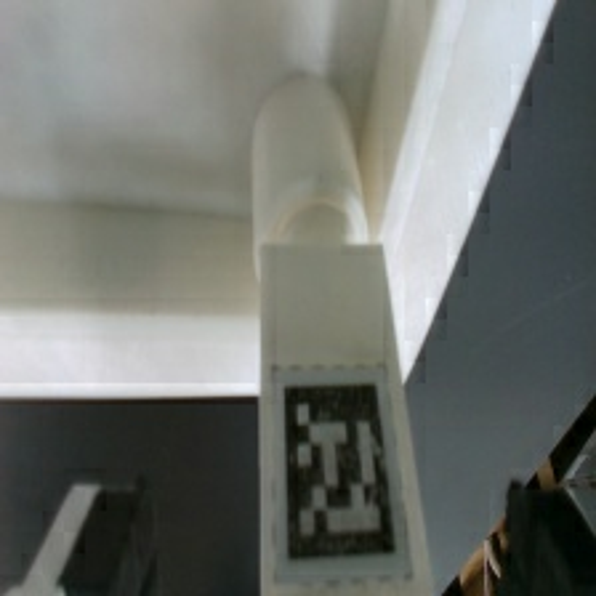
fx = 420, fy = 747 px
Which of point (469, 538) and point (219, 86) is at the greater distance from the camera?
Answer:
point (469, 538)
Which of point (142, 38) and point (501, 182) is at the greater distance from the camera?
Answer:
point (501, 182)
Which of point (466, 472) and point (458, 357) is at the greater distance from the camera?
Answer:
point (466, 472)
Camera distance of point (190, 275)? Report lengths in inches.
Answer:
~5.2 inches
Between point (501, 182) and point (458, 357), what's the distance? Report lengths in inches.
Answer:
~2.6 inches
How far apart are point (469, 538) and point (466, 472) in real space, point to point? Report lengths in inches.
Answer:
~2.9 inches
